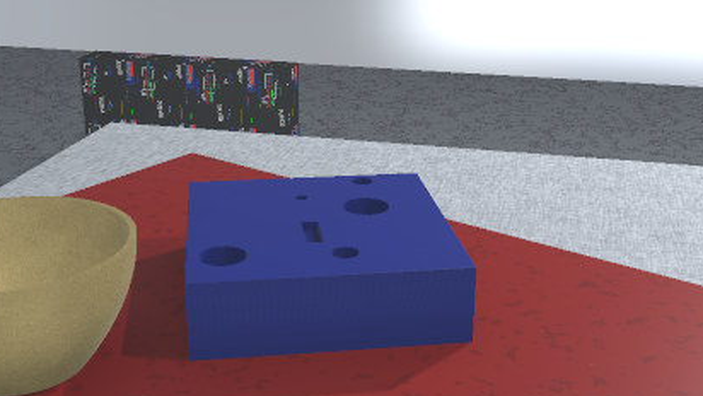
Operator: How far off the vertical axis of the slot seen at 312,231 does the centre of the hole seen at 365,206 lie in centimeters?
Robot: 5.9cm
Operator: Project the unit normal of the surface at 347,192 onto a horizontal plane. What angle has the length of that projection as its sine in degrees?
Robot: 3 degrees
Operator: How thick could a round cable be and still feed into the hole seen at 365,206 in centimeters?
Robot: 3.3cm
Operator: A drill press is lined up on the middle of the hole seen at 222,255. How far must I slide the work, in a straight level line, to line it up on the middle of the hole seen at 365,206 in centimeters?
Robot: 12.4cm
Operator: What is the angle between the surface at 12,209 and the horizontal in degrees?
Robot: 83 degrees
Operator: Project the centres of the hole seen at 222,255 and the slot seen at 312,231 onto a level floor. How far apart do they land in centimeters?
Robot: 6.6cm
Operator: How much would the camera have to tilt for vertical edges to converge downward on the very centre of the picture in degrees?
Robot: 70 degrees
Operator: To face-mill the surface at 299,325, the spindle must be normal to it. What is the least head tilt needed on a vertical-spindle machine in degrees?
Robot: 90 degrees
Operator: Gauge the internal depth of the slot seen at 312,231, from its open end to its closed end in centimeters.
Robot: 0.6cm
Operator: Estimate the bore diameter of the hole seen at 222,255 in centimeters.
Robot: 3.0cm
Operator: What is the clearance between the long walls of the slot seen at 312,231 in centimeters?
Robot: 1.1cm
